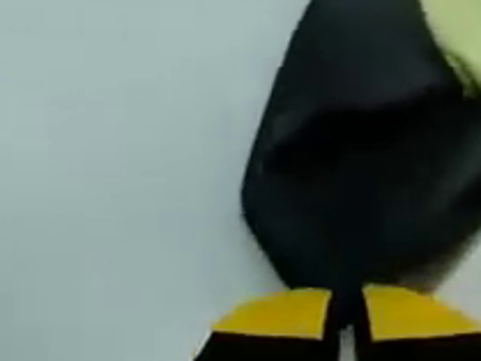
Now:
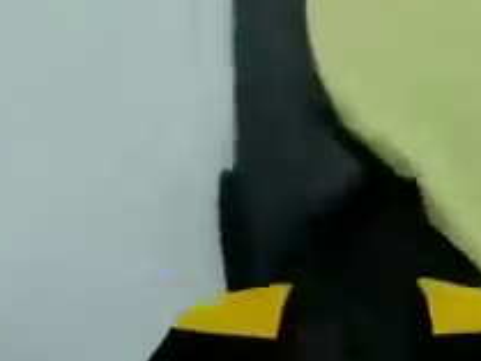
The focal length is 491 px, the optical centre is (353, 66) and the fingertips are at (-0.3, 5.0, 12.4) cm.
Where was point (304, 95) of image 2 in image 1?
[397, 7]
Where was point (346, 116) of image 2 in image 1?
[442, 35]
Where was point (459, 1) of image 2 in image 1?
out of view
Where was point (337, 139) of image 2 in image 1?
[421, 52]
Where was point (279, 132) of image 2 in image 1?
[350, 36]
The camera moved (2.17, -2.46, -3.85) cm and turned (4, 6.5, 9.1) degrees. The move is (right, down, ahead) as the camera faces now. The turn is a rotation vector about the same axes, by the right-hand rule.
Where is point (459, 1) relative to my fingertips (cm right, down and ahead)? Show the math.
In image 1: out of view, so can't triangulate
Estimated depth ≈ 34.3 cm
Right of the camera ≈ 7.6 cm
Down from the camera ≈ -4.7 cm
From the fingertips = (right, down, depth) − fingertips = (7.6, -4.7, 34.3) − (-0.3, 5.0, 12.4) = (7.9, -9.7, 21.9) cm
Is that point where the fingertips would close? no
